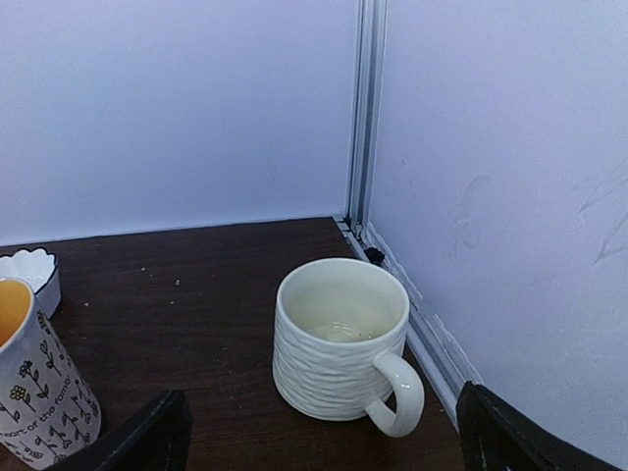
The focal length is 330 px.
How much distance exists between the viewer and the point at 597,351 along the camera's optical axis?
15.3 centimetres

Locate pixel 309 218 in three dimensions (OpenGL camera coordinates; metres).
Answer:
(-0.014, 0.023, -0.511)

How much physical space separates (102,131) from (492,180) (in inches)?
19.40

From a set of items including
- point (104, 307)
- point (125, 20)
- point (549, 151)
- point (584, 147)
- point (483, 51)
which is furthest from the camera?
point (125, 20)

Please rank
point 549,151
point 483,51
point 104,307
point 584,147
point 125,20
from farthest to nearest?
point 125,20
point 104,307
point 483,51
point 549,151
point 584,147

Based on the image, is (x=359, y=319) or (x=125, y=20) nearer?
(x=359, y=319)

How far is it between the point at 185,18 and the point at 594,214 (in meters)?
0.491

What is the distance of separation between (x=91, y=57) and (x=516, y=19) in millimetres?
503

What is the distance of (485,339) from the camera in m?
0.271

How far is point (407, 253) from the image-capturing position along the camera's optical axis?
16.43 inches

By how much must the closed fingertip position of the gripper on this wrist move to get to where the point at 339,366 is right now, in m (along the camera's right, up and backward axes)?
(0.011, -0.026, -0.097)

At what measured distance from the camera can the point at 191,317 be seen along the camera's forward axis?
311mm

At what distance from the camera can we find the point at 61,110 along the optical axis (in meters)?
0.362

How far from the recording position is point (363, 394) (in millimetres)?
205

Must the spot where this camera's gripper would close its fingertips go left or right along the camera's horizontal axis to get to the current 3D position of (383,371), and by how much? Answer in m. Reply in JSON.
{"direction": "right", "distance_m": 0.037}

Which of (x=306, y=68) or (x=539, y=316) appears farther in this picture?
(x=306, y=68)

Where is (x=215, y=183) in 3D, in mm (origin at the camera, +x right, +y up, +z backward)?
(-155, 73, -479)

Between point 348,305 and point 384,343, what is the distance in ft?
0.267

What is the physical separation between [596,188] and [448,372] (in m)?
0.226

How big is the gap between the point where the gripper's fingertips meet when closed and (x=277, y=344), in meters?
0.134

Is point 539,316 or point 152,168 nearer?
point 539,316

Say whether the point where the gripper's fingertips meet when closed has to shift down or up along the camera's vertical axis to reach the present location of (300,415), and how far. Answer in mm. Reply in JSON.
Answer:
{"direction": "down", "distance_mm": 82}

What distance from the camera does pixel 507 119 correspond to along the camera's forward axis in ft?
0.754

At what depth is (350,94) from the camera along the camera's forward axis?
0.467 meters

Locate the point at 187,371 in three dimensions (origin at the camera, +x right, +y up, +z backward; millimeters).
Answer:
(-111, -118, -252)

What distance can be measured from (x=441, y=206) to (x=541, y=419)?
9.15 inches

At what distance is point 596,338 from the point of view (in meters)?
0.156
